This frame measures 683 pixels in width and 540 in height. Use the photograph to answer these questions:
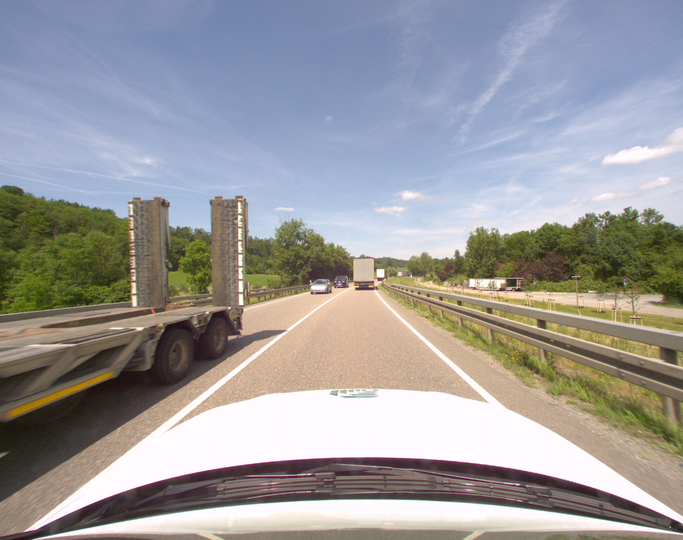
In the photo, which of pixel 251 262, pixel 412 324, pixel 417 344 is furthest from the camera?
pixel 412 324

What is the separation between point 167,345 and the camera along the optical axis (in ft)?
14.0

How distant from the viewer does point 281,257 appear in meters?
53.1

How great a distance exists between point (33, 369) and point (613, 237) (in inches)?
3358

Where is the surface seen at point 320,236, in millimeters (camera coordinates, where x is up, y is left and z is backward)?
(6952, 4438, -62589)

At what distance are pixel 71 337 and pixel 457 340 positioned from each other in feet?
23.1

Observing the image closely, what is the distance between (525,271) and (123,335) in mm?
91049

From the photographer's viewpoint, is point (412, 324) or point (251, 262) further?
point (412, 324)

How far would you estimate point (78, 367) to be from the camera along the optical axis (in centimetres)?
290

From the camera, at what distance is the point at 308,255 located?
53175 mm

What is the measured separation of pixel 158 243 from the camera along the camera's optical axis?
7930mm

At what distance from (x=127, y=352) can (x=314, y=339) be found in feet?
14.5

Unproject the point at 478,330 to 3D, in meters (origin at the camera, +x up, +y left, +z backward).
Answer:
(-1.70, -3.89, -8.28)

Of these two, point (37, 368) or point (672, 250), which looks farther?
point (672, 250)

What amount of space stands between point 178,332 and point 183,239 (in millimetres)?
4240

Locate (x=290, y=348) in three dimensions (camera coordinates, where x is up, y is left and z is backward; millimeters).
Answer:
(-1705, 1103, -6501)

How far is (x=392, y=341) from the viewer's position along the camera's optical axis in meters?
7.07

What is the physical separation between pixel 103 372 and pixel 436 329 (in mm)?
7918

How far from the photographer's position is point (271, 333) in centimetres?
849

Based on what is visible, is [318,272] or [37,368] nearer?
[37,368]

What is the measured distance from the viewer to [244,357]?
233 inches

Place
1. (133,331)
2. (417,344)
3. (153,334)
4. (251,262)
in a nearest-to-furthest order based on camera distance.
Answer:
(133,331), (153,334), (417,344), (251,262)

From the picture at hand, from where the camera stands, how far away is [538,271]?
76556 millimetres
